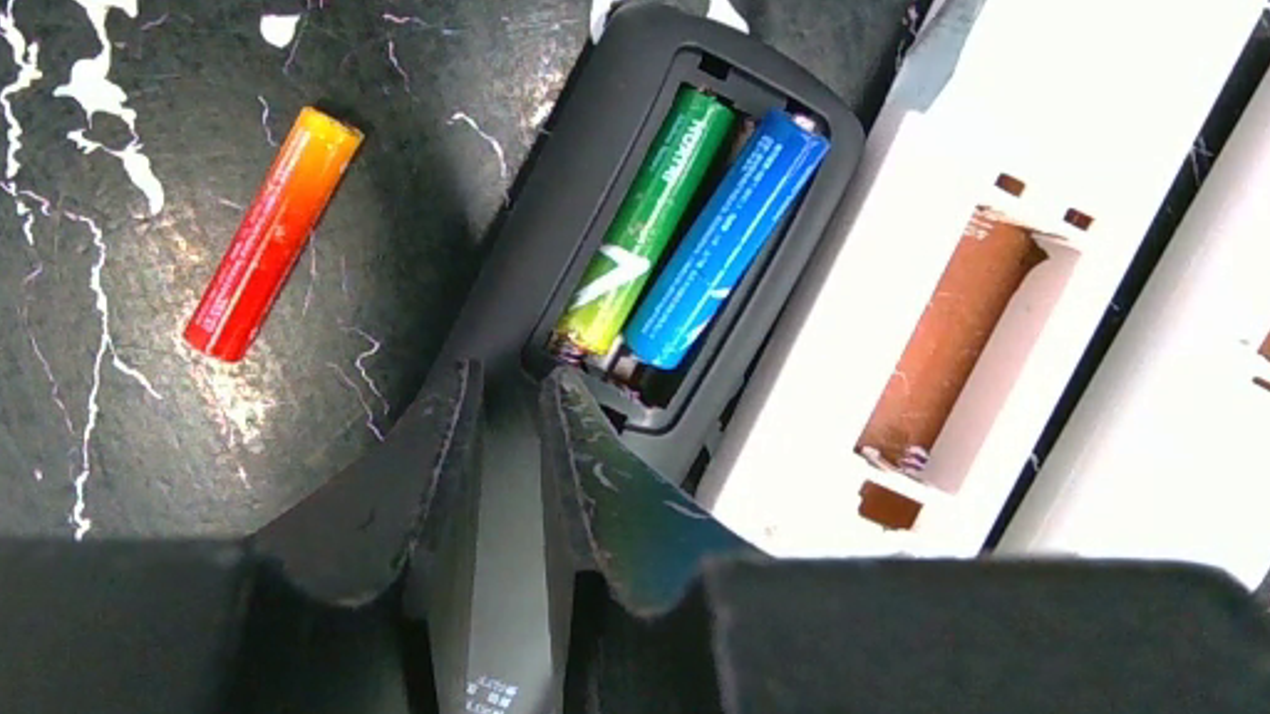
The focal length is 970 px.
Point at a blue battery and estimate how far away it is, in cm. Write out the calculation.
Location: (775, 167)
Edges: (644, 363), (805, 122)
Size in pixels = √((805 − 644)² + (363 − 122)²) = 290 px
Physical size ≈ 4.3 cm
Depth = focal length × physical size ÷ size in pixels = 970 × 4.3 ÷ 290 = 14.4 cm
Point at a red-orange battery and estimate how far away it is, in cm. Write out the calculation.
Location: (316, 149)
Edges: (208, 352), (334, 119)
Size in pixels = √((334 − 208)² + (352 − 119)²) = 265 px
Physical size ≈ 4.3 cm
Depth = focal length × physical size ÷ size in pixels = 970 × 4.3 ÷ 265 = 15.7 cm
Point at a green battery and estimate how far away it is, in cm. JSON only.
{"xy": [698, 125], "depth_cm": 14.6}
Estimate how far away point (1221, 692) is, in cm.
3.2
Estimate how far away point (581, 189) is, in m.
0.147
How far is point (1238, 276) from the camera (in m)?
0.161
